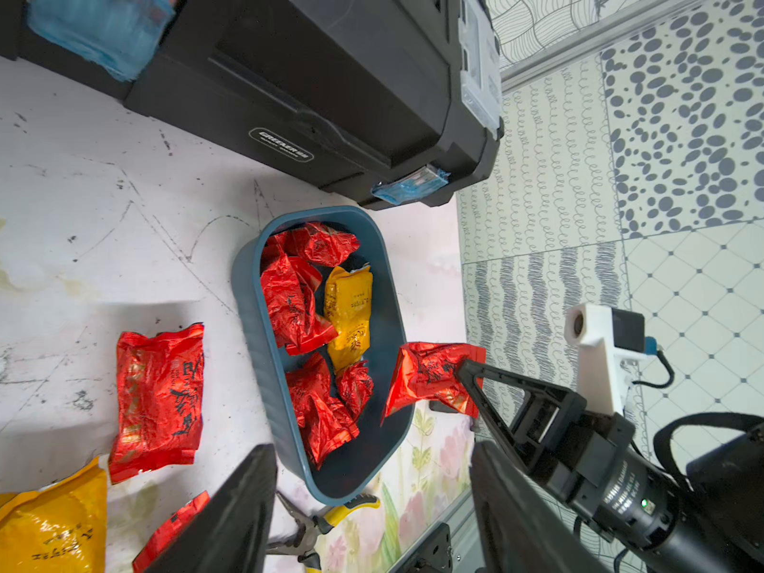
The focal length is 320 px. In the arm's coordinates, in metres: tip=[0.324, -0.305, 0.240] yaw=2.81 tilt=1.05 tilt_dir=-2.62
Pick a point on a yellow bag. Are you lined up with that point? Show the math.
Yellow bag: pixel (41, 532)
Spot straight below the gripper: (159, 407)
Gap right in the image ≈ -0.049 m
Gap up in the image ≈ -0.052 m
Image right, in the arm's axes = (cos(yaw), sin(yaw)) = (cos(2.81), sin(2.81)) = (-0.946, 0.326)
Image up, in the arm's axes = (-sin(yaw), cos(yaw)) = (-0.326, -0.946)
Move = gap right · image right + gap up · image up = -0.049 · (-0.946, 0.326) + (-0.052) · (-0.326, -0.946) = (0.063, 0.033) m
New position = tip + move = (0.324, -0.305) + (0.063, 0.033) = (0.387, -0.272) m
Distance to move = √(0.063² + 0.033²) = 0.071 m
Lined up (within 0.02 m)? 0.071 ≥ 0.02, so no
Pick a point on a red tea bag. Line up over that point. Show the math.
Red tea bag: pixel (353, 380)
Spot straight below the gripper: (159, 407)
Gap right in the image ≈ 0.164 m
Gap up in the image ≈ 0.011 m
Image right, in the arm's axes = (cos(yaw), sin(yaw)) = (cos(2.81), sin(2.81)) = (-0.946, 0.326)
Image up, in the arm's axes = (-sin(yaw), cos(yaw)) = (-0.326, -0.946)
Move = gap right · image right + gap up · image up = 0.164 · (-0.946, 0.326) + 0.011 · (-0.326, -0.946) = (-0.159, 0.043) m
New position = tip + move = (0.324, -0.305) + (-0.159, 0.043) = (0.165, -0.262) m
Distance to move = √((-0.159)² + 0.043²) = 0.165 m
Lined up before moving (within 0.02 m)? 0.165 ≥ 0.02, so no
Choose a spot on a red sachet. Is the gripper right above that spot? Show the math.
Red sachet: pixel (162, 363)
Spot straight below the gripper: (159, 407)
Gap right in the image ≈ -0.002 m
Gap up in the image ≈ 0.028 m
Image right, in the arm's axes = (cos(yaw), sin(yaw)) = (cos(2.81), sin(2.81)) = (-0.946, 0.326)
Image up, in the arm's axes = (-sin(yaw), cos(yaw)) = (-0.326, -0.946)
Move = gap right · image right + gap up · image up = -0.002 · (-0.946, 0.326) + 0.028 · (-0.326, -0.946) = (-0.007, -0.027) m
New position = tip + move = (0.324, -0.305) + (-0.007, -0.027) = (0.317, -0.332) m
Distance to move = √((-0.007)² + (-0.027)²) = 0.028 m
Lined up (within 0.02 m)? 0.028 ≥ 0.02, so no
